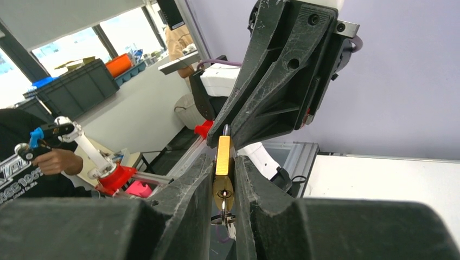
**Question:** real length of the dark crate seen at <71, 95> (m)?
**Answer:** 0.57m

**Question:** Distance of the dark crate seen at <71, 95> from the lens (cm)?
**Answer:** 187cm

